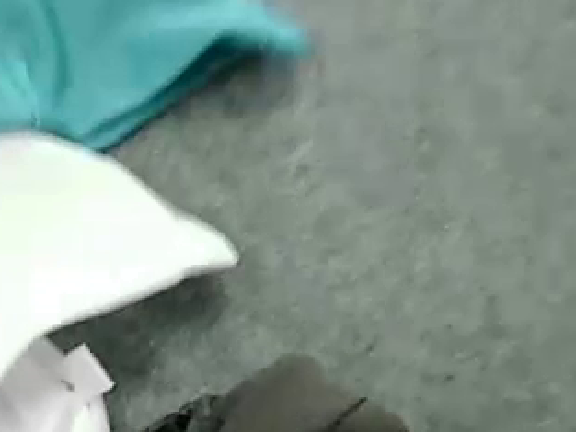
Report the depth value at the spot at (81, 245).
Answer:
22.6 centimeters
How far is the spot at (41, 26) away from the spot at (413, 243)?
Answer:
13.1 centimeters
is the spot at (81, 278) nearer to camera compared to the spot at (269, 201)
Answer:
yep
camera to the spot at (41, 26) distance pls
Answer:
25.3 centimeters
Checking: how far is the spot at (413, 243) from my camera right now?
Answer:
26.7 centimeters
